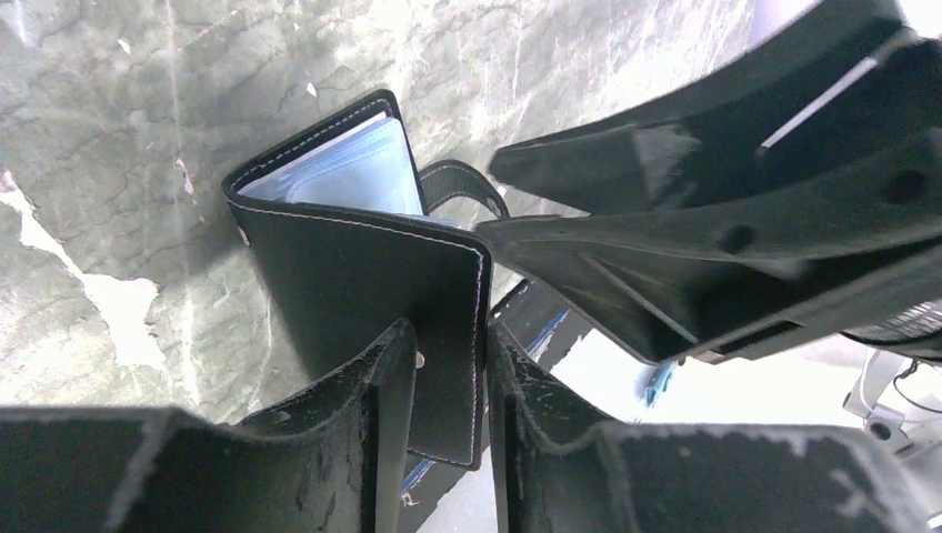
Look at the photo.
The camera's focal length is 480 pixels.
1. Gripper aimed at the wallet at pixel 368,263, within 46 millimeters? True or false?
True
